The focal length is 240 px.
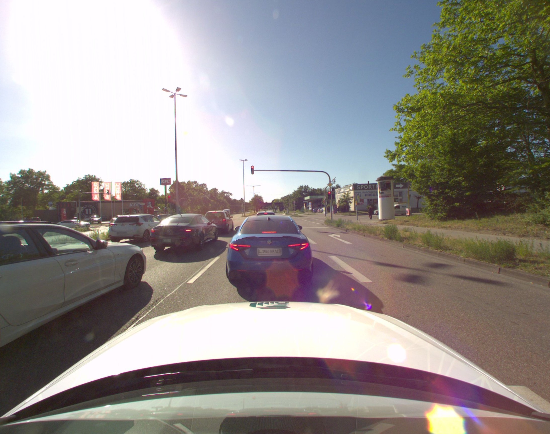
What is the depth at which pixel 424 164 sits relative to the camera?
1616cm

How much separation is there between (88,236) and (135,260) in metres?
1.21

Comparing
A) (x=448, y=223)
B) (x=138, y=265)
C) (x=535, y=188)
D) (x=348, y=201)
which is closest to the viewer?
(x=138, y=265)

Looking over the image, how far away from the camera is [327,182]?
24870 mm

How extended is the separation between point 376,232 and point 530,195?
6.29m

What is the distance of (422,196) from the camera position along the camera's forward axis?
17.6 m

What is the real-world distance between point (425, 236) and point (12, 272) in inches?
412

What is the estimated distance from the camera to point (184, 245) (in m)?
8.62

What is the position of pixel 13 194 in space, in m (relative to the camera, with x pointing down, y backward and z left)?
(-6.83, -72.29, 81.52)

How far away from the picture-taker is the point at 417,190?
1658cm

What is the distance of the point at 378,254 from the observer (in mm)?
8488

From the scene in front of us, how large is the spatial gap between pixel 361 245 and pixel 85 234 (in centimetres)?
955

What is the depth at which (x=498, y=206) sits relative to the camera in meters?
13.5

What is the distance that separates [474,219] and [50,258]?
671 inches

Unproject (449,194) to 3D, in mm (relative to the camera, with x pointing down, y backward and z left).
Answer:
(-1363, -14693, -10264)

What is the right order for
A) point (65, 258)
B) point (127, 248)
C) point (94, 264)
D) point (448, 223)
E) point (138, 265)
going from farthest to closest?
point (448, 223) → point (138, 265) → point (127, 248) → point (94, 264) → point (65, 258)

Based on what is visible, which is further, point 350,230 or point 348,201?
point 348,201

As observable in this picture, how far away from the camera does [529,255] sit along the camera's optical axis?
661 centimetres

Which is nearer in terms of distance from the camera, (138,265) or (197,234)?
(138,265)

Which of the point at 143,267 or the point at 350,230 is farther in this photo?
the point at 350,230

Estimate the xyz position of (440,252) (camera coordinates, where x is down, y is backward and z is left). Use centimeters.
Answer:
(112, -805, -528)

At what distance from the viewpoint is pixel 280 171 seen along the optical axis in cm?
2478

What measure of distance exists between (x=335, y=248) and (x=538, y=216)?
28.1 feet
